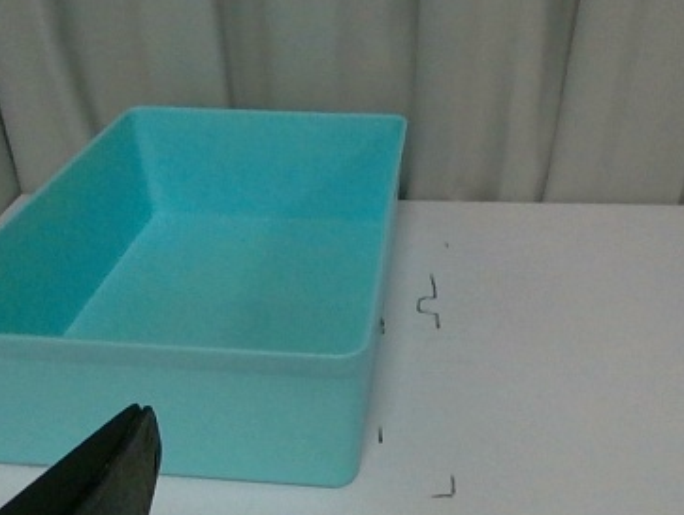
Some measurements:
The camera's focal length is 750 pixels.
In this photo, does the spot at pixel (48, 446) lie less than 30 cm from the point the shot was taken from? Reply YES or NO.
NO
i need the depth for the spot at pixel (317, 27)
Tell me briefly.
About 59.7 cm.
From the camera's point of view, is the spot at pixel (342, 112) more than 30 cm away? Reply YES or NO.
YES
Tell me the distance from the viewpoint to the spot at pixel (547, 231). Tell me briefly.
I'd estimate 66.1 cm.
How far away from the viewer does the spot at pixel (289, 129) sit? Tell me briefly.
61.4 cm or so.
Checking: how far is the spot at pixel (368, 42) from my camera right now? Tell me briefly.
60.0 cm, roughly.
Please report the distance between the lens and the spot at pixel (195, 129). Tell me briefly.
Close to 62.5 cm.
